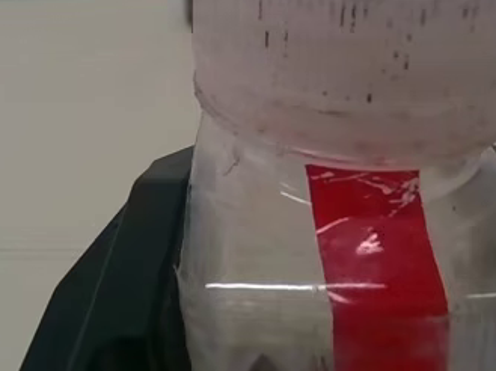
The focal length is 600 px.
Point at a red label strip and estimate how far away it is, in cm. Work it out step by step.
Pixel: (389, 305)
Edges: (333, 320), (447, 308)
Span in the image = sqrt((447 - 333)^2 + (320 - 308)^2) = 115 px
Physical span: about 1.1 cm
Depth = focal length * physical span / span in the image = 600 * 1.1 / 115 = 5.7 cm
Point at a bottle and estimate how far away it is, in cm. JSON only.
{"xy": [370, 279], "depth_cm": 6.0}
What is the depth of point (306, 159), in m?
0.063
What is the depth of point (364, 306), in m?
0.058
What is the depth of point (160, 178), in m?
0.076
